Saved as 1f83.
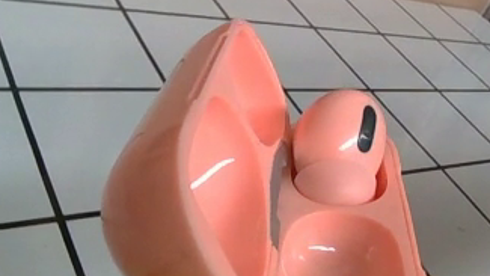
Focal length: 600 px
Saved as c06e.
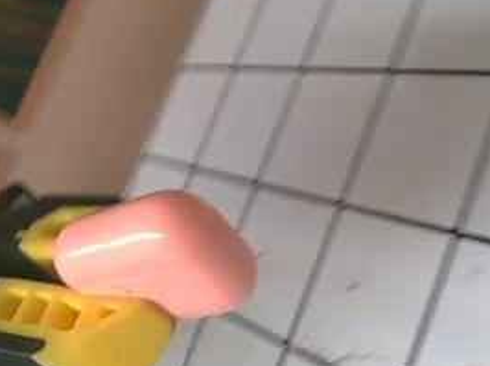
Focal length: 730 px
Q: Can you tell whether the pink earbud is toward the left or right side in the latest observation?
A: left
